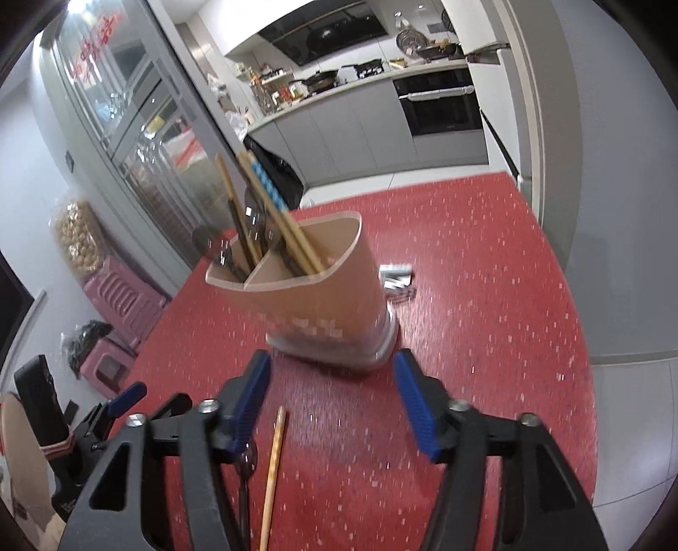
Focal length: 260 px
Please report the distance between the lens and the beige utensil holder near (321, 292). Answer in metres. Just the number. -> 0.174
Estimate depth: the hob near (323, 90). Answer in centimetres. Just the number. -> 160.1
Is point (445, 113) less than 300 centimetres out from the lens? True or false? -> True.
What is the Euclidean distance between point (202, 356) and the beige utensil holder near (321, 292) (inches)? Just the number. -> 11.6
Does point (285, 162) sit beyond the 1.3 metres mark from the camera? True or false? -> False.
